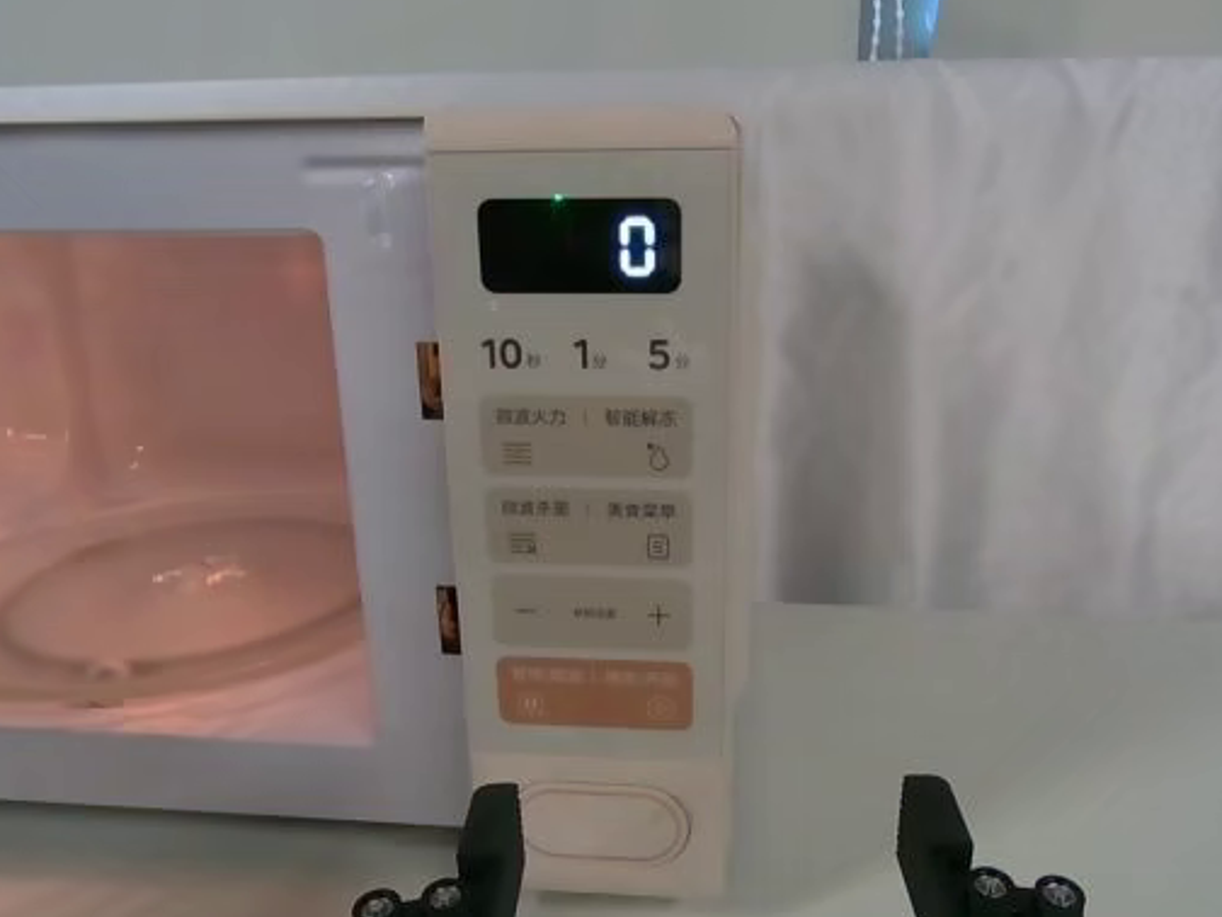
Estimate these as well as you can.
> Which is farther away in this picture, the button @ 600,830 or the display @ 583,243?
The button.
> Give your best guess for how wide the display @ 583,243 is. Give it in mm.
24 mm.
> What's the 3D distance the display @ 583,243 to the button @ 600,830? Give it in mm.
181 mm.
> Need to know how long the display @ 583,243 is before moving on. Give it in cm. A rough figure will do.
5 cm.
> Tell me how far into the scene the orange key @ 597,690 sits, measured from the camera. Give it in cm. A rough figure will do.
29 cm.
